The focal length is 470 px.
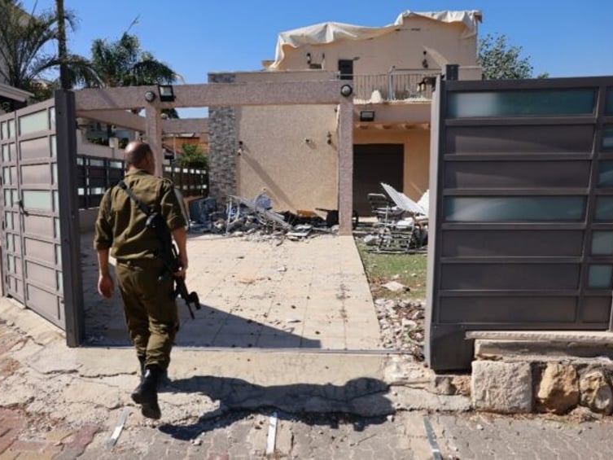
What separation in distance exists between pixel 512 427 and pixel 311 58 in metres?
18.2

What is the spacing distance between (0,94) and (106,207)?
13327mm

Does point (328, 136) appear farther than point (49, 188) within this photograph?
Yes

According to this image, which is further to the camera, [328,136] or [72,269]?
[328,136]

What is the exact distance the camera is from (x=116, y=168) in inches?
555

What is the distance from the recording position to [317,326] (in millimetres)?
4901

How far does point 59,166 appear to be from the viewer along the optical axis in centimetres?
382

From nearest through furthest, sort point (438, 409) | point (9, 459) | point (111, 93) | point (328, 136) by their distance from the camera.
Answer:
point (9, 459), point (438, 409), point (111, 93), point (328, 136)

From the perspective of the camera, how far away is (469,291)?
344 cm

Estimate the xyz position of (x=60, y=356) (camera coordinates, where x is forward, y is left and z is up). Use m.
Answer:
(3.86, 2.04, -1.04)

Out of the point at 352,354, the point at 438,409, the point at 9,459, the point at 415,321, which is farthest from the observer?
the point at 415,321

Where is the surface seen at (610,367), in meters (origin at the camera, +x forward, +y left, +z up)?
(3.27, -2.09, -0.95)

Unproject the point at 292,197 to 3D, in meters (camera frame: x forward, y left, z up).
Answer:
(16.23, 0.48, 1.12)

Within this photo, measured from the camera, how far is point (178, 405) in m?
3.24

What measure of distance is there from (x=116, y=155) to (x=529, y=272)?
46.9 feet

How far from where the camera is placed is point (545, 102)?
328cm

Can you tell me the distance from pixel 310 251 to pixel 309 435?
6.83 meters

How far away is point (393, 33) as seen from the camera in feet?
62.9

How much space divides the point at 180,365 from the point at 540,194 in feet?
9.74

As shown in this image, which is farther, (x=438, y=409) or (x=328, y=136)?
(x=328, y=136)

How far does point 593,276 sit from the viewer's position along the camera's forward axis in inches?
133

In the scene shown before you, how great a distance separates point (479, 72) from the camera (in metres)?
15.8

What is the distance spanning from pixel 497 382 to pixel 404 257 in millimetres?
5737
